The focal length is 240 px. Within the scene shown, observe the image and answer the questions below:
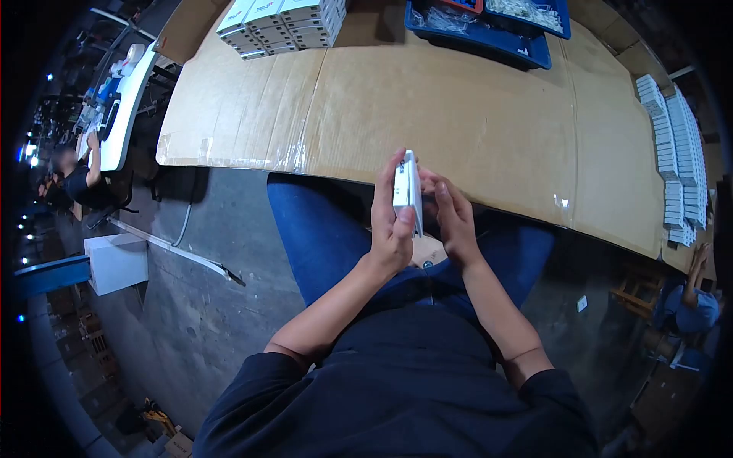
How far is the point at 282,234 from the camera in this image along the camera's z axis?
0.536 metres

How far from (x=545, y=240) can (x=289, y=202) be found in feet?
1.983

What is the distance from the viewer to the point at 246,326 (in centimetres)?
132.6

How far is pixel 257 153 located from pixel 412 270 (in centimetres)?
43.0

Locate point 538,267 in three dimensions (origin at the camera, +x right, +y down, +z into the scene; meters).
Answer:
(0.394, 0.077, 0.455)

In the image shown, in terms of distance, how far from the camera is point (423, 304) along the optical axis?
0.398m

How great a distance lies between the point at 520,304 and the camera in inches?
18.01

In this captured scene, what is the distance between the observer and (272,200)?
55.1 centimetres

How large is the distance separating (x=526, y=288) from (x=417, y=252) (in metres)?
0.287

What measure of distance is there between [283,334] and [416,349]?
222mm

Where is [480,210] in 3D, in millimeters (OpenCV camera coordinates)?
(334, -76, 672)

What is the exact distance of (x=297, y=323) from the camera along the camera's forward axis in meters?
0.357

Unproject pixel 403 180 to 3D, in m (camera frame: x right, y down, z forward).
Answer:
(0.036, -0.063, 0.267)

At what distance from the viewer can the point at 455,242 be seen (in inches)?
13.03

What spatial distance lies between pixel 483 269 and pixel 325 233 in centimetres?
31.6

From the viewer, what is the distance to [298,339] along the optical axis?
34.6cm

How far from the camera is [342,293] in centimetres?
35.3

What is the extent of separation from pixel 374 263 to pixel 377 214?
0.074 meters
